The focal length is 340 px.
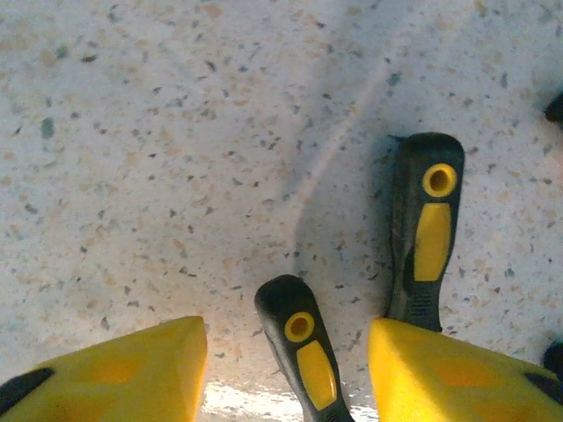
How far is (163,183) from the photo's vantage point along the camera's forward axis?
0.312 ft

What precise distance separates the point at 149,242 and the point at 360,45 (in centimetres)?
8.1

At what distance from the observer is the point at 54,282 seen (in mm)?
97

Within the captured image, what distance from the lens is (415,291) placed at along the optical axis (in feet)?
0.319

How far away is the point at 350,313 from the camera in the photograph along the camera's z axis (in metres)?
0.107

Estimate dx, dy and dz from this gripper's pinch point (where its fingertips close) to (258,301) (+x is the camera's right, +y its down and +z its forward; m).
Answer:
(-0.008, -0.009, 0.003)

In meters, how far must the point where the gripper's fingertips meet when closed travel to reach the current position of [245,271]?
0.022

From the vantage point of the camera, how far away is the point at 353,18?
0.093m

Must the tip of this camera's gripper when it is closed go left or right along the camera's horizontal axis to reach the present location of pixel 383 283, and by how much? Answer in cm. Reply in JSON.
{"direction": "right", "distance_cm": 3.0}

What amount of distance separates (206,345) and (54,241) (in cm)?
5.1

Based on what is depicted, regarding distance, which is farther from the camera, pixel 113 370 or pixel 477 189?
pixel 477 189

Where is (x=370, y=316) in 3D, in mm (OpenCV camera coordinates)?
(28, 33, 108)

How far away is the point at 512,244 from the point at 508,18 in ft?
0.222

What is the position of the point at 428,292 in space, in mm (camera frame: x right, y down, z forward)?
(42, 23, 97)

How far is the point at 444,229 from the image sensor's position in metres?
0.092

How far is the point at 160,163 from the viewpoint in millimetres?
94

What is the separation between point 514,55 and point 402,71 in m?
0.034

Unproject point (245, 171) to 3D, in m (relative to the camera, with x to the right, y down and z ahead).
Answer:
(-0.010, -0.011, 0.097)

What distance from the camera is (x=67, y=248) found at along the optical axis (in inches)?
3.76

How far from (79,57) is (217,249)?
6.2cm

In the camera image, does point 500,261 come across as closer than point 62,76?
No

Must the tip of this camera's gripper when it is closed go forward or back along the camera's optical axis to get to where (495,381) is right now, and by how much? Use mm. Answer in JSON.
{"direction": "back", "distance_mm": 32}

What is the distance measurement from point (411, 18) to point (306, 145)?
4.5cm

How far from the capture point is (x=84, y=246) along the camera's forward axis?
0.096 metres
